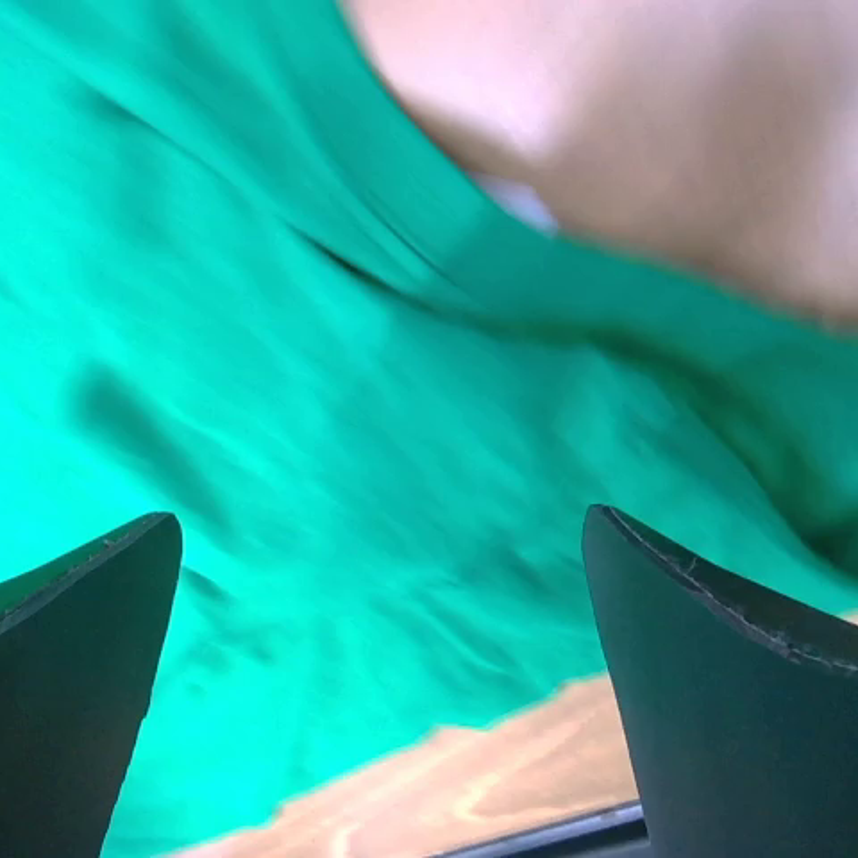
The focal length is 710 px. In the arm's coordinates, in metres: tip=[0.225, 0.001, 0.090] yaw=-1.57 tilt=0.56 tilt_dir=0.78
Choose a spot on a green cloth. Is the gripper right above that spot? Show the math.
Green cloth: pixel (156, 263)
Where the gripper would land: (481, 400)
Offset right in the image ≈ -0.106 m
Offset up in the image ≈ 0.031 m
Image right, in the arm's axes = (cos(yaw), sin(yaw)) = (cos(-1.57), sin(-1.57)) = (0.001, -1.000)
Image up, in the arm's axes = (-sin(yaw), cos(yaw)) = (1.000, 0.001)
Move = offset right * image right + offset up * image up = -0.106 * (0.001, -1.000) + 0.031 * (1.000, 0.001) = (0.031, 0.106) m
Goal = tip + move = (0.225, 0.001) + (0.031, 0.106) = (0.256, 0.107) m
Distance to move = sqrt(0.031^2 + 0.106^2) = 0.110 m
Lined up (within 0.02 m)? 0.110 >= 0.02, so no
